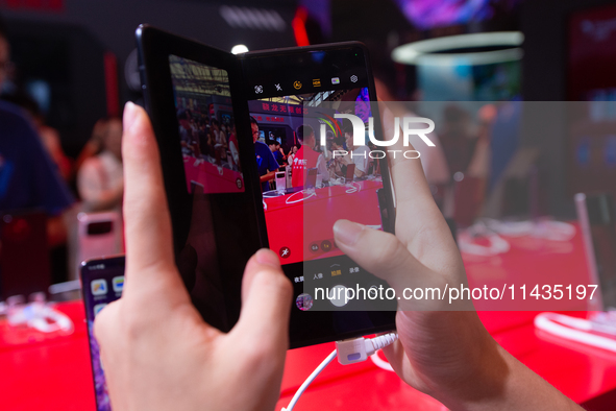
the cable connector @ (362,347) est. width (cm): 1.2
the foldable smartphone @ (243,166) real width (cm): 15.1
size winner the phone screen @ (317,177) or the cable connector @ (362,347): phone screen
